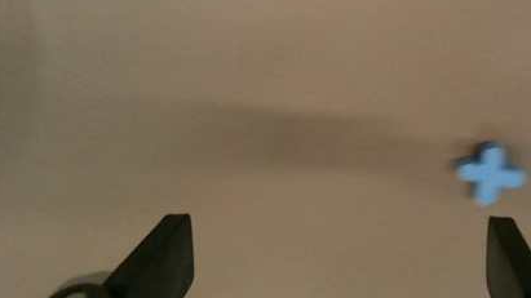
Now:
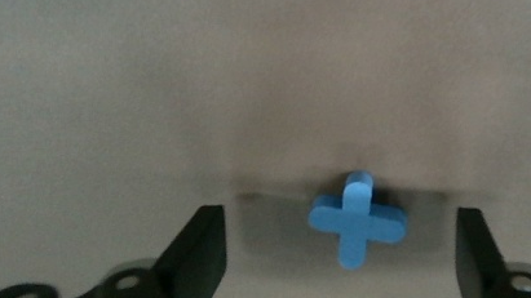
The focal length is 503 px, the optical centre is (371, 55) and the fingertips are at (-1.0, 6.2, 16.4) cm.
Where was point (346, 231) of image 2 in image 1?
[484, 181]
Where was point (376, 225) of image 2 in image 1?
[505, 175]
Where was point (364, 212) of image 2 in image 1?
[497, 167]
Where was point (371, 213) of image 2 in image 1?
[502, 168]
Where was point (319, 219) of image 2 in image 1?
[466, 172]
